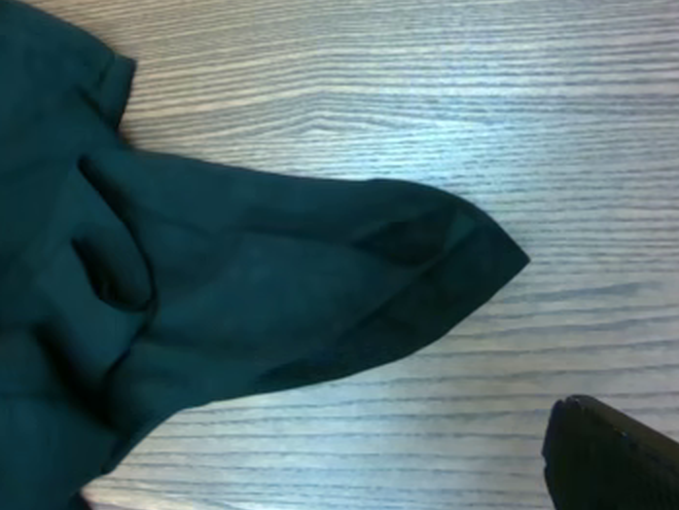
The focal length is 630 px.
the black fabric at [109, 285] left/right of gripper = Left.
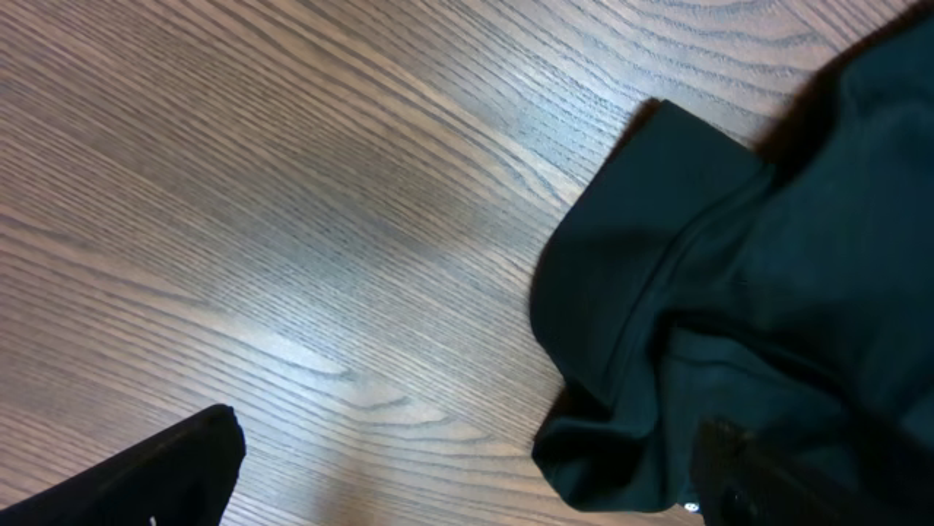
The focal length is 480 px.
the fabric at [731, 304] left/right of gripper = Right.
